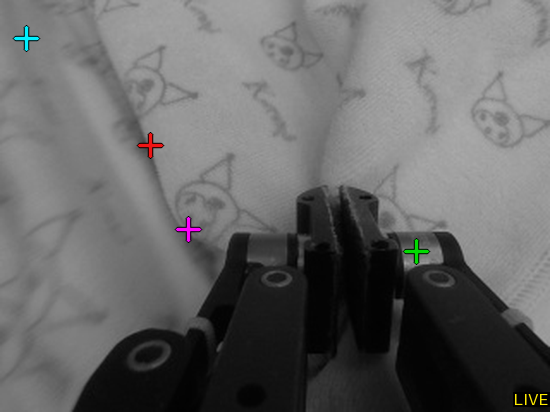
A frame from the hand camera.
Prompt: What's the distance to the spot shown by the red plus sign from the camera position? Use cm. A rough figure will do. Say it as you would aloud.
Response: Twelve centimetres

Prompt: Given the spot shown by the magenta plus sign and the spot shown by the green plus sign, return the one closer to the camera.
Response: The spot shown by the green plus sign

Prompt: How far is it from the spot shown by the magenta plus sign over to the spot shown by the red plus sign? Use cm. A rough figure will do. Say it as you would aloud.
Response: Three centimetres

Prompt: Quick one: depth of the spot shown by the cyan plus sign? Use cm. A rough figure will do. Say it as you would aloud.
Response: Eighteen centimetres

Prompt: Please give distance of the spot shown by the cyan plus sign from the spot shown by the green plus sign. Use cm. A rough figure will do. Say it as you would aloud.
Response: Nineteen centimetres

